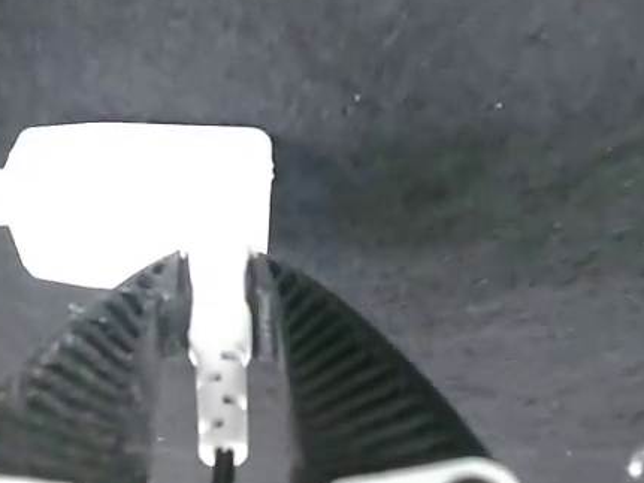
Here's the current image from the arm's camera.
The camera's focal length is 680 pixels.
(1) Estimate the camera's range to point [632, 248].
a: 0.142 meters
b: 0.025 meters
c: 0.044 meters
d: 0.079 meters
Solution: a: 0.142 meters
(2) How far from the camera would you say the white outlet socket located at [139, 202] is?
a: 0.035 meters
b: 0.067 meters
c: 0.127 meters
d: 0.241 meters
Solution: c: 0.127 meters
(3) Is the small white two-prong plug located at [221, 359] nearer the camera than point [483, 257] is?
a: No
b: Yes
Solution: b: Yes
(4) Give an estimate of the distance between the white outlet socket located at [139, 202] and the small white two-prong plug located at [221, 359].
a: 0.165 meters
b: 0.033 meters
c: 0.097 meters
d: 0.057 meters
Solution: b: 0.033 meters
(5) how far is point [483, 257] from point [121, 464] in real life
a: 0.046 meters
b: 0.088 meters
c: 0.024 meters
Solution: b: 0.088 meters
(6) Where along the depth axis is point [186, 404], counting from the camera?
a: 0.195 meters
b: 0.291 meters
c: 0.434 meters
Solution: a: 0.195 meters
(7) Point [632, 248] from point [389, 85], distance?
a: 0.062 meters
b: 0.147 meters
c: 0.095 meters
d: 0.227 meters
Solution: a: 0.062 meters
